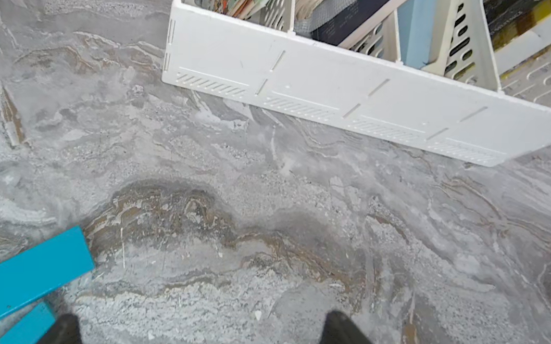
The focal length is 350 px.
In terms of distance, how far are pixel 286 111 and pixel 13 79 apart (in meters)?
0.235

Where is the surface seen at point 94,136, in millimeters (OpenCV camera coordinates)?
(-147, -27, 258)

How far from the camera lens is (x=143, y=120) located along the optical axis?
27.7 centimetres

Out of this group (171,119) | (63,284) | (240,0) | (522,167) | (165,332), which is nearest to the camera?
(63,284)

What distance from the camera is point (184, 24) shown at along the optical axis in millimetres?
231

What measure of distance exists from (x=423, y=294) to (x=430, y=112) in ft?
0.452

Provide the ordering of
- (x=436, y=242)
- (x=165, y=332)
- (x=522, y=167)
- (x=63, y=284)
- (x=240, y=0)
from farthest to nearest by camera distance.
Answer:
1. (x=522, y=167)
2. (x=436, y=242)
3. (x=240, y=0)
4. (x=165, y=332)
5. (x=63, y=284)

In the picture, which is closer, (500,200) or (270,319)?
(270,319)

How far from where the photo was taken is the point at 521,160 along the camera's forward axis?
413 mm

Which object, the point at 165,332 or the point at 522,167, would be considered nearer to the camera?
the point at 165,332

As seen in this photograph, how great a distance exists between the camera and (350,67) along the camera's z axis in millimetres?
260

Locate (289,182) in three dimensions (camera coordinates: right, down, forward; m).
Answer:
(0.009, 0.007, 0.311)

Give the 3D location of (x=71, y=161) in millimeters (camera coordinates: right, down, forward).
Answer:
(-159, -7, 247)

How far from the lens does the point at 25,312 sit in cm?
21.0

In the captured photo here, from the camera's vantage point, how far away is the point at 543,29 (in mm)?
314

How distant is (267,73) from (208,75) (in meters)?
0.050

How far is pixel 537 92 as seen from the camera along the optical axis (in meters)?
0.337

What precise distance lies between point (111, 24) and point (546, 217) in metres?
0.452

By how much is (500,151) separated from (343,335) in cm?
33.0

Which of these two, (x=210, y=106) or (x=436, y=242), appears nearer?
(x=210, y=106)

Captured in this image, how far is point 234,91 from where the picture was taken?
29.9 centimetres

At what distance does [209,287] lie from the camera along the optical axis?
26.0 cm

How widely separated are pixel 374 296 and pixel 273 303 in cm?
8.5
